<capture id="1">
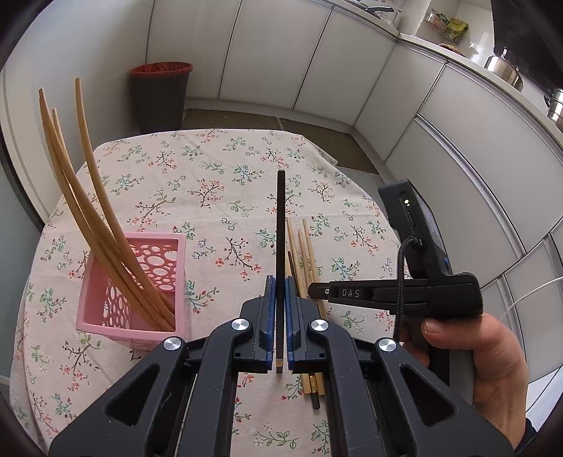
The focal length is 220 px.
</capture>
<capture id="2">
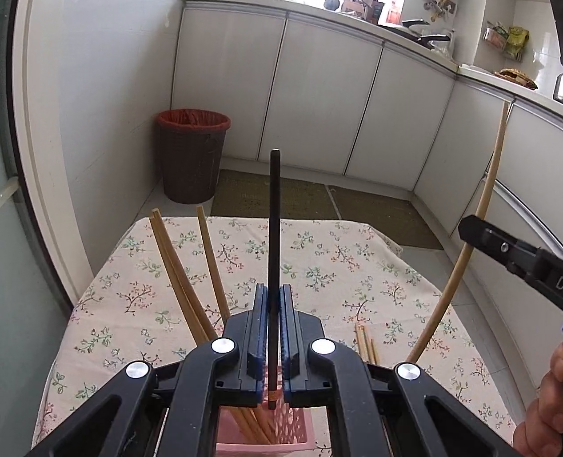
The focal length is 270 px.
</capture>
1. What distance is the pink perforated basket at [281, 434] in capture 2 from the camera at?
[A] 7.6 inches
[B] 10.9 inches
A
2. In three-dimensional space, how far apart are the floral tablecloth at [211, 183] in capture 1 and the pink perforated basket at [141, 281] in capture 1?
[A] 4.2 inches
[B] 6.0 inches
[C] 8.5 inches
C
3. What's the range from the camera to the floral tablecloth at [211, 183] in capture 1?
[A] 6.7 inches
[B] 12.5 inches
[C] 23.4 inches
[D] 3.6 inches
B
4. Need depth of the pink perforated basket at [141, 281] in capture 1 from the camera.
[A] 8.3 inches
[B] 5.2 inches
B
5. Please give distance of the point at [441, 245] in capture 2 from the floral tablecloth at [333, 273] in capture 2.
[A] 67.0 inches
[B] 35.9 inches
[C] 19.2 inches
B
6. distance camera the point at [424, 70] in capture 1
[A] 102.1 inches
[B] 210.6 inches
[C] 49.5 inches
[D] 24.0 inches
D
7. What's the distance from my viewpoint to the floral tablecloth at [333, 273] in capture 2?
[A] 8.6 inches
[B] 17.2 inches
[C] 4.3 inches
B
